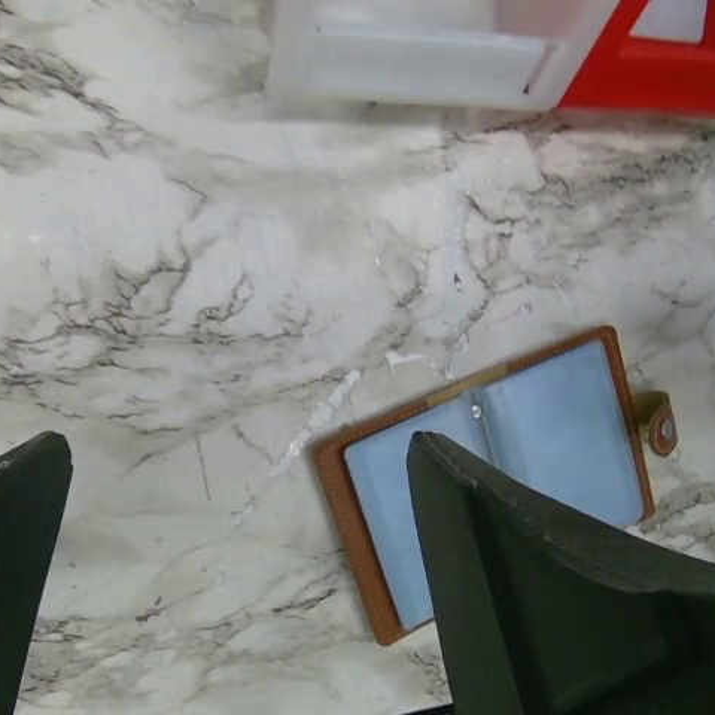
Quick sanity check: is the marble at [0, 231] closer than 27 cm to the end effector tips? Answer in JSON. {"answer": true}
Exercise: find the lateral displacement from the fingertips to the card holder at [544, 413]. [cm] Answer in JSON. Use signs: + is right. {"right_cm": 13.6}
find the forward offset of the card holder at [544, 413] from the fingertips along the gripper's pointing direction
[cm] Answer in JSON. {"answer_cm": 9.5}
